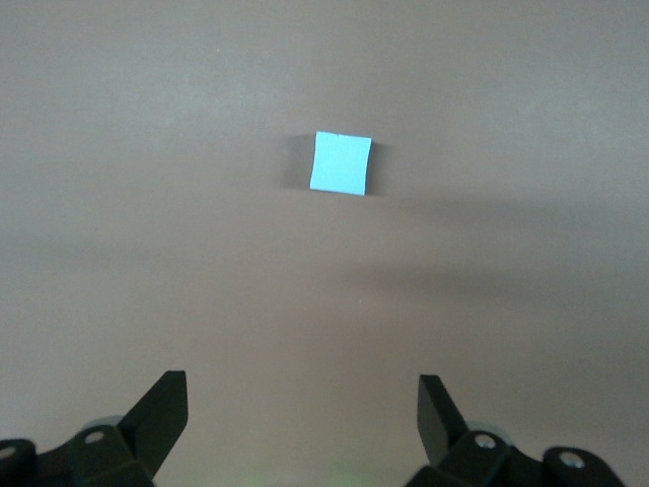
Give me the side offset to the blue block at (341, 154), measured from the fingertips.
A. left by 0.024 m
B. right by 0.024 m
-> B
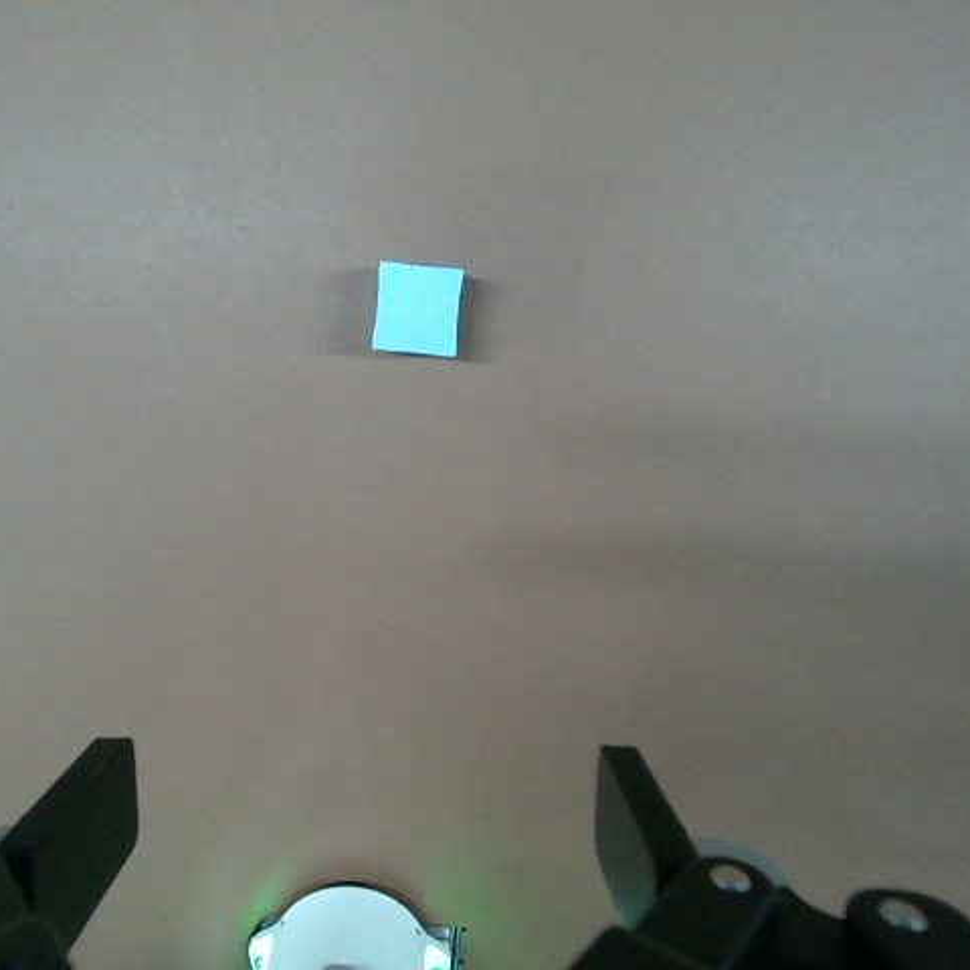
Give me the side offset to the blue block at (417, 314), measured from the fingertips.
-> right by 0.010 m
